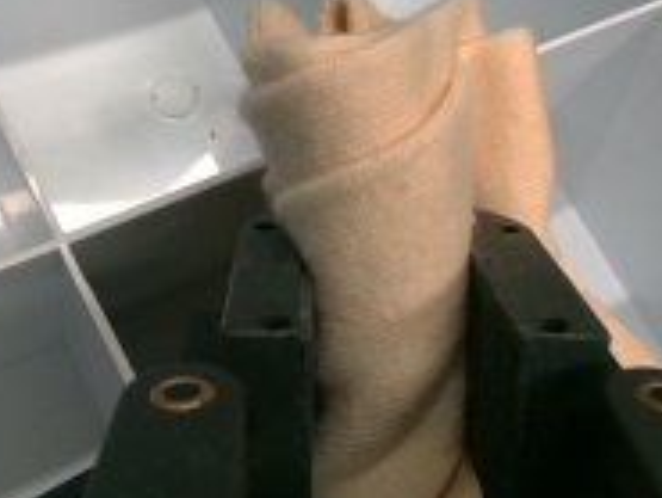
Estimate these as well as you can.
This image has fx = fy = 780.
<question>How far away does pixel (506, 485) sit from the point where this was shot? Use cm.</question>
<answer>7.9</answer>
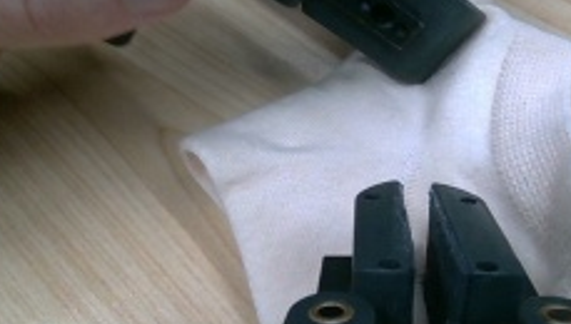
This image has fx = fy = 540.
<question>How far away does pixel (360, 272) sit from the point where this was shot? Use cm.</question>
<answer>7.3</answer>
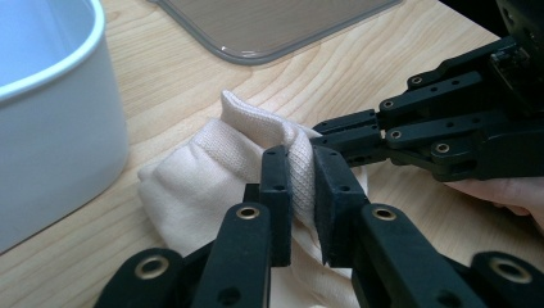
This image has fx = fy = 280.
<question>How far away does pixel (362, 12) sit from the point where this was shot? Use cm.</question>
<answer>30.7</answer>
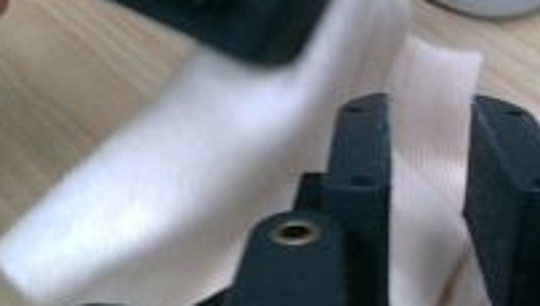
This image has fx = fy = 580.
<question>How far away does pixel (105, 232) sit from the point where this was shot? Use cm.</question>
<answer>10.9</answer>
